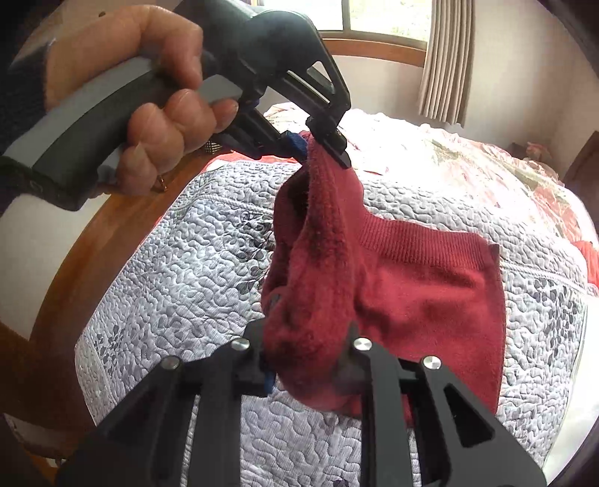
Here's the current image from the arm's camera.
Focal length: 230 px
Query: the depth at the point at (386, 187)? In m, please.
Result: around 0.429 meters
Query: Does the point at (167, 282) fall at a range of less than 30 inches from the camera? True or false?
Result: true
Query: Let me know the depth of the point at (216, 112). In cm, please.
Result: around 8.9 centimeters
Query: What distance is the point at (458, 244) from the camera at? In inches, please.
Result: around 12.8 inches
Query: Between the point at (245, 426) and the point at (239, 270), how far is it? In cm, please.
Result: around 25.6 centimeters
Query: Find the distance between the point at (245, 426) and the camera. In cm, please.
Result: around 23.3 centimeters
